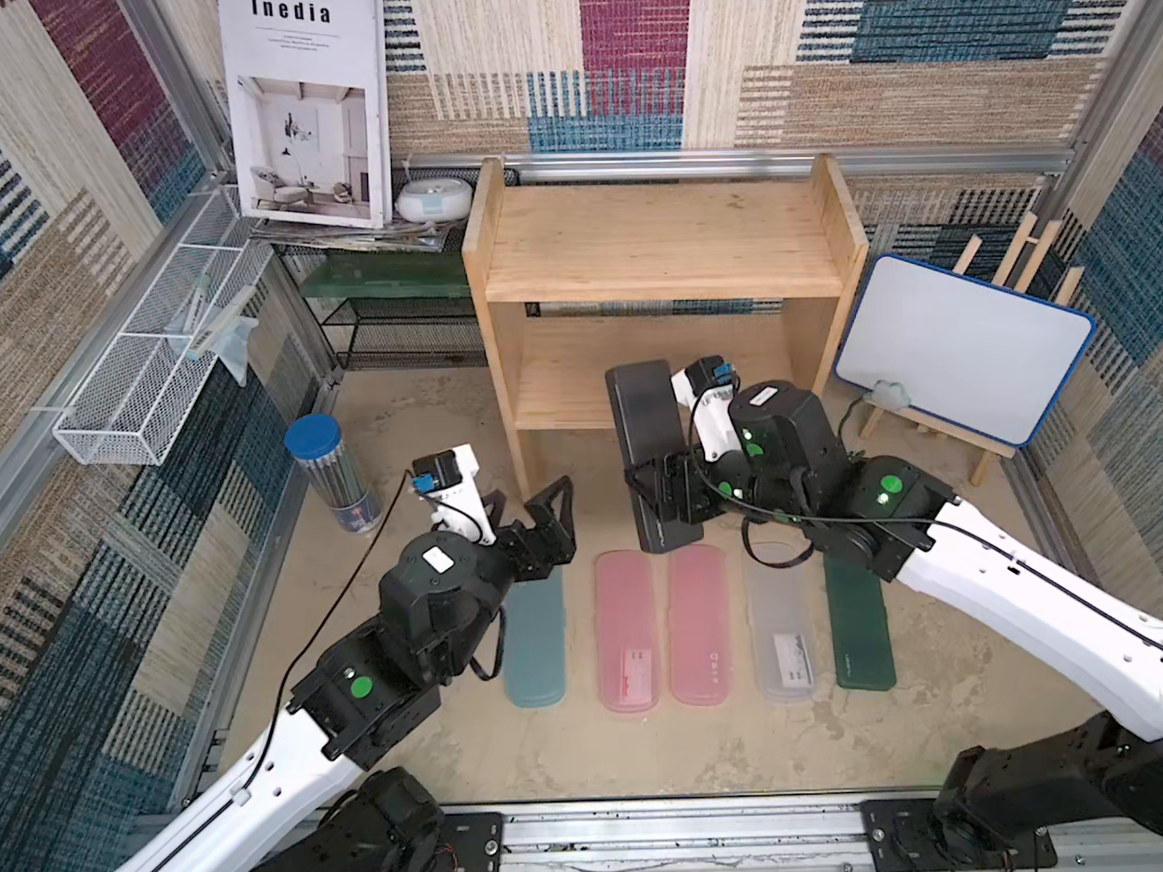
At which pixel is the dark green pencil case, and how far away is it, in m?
(864, 657), 0.862 m
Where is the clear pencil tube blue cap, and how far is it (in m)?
(315, 441), 0.866 m
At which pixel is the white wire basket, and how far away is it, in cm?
(135, 403), 72.0 cm
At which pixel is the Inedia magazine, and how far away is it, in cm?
(309, 48), 77.2 cm
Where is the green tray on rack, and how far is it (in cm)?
(339, 274), 101.0 cm
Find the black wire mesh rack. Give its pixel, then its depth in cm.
(363, 332), 120.0 cm
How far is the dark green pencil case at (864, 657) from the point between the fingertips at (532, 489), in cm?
49.0
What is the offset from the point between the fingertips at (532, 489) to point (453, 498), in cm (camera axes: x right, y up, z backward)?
-5.4, 0.3, 10.7
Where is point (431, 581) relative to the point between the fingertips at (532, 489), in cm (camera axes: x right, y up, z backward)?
-4.3, -4.5, 21.0
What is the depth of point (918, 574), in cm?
47.9
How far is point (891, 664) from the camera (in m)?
0.865
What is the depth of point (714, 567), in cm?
96.9
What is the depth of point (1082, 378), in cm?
98.7
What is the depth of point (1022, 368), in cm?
92.4
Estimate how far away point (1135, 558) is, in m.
0.889
